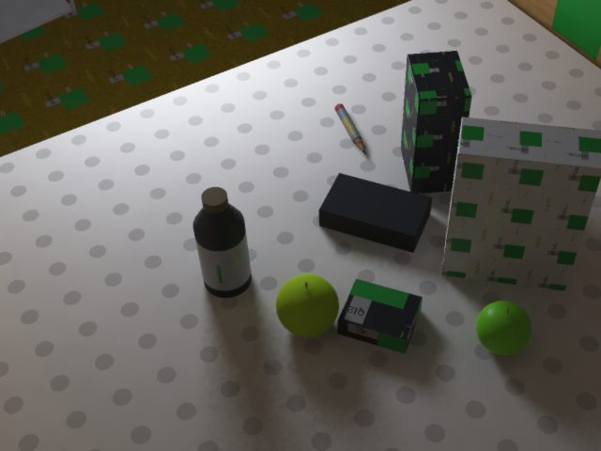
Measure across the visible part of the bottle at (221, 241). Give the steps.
True span ≈ 6.0 cm
Endpoints: (196, 246), (246, 237)
Span in the image = √((246 − 196)² + (246 − 237)²) = 51 px
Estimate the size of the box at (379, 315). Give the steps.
True span ≈ 8.6 cm
Endpoints: (345, 305), (414, 325)
Span in the image = √((414 − 345)² + (325 − 305)²) = 72 px
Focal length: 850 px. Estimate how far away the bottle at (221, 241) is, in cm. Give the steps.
Distance = focal length × true span ÷ span in the image = 850 × 6.0 ÷ 51 = 100.0 cm
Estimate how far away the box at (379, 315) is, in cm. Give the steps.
Distance = focal length × true span ÷ span in the image = 850 × 8.6 ÷ 72 = 101.5 cm
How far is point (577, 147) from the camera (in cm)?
92.2
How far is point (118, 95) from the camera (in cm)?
246.3
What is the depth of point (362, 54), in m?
1.39
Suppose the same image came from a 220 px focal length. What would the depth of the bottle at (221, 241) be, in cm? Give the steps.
Distance = focal length × true span ÷ span in the image = 220 × 6.0 ÷ 51 = 25.9 cm
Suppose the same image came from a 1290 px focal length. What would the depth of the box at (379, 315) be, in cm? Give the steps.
Distance = focal length × true span ÷ span in the image = 1290 × 8.6 ÷ 72 = 154.1 cm
